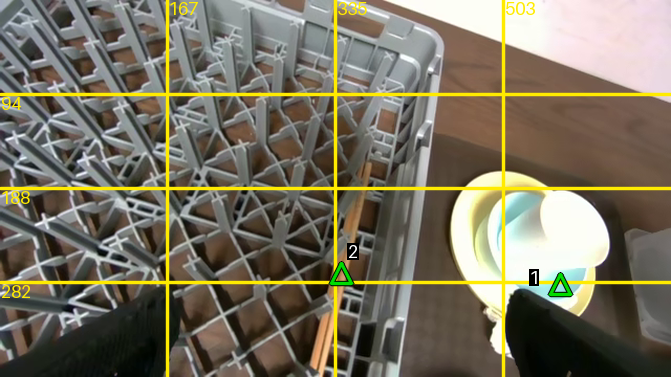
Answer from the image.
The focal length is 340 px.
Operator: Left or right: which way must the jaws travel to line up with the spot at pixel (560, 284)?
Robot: right
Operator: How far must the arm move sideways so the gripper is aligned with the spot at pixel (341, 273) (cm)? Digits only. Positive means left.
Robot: -0.3
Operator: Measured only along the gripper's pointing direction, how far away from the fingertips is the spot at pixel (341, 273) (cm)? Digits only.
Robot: 19.0
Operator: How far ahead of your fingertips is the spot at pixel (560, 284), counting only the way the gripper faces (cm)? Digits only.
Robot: 20.0
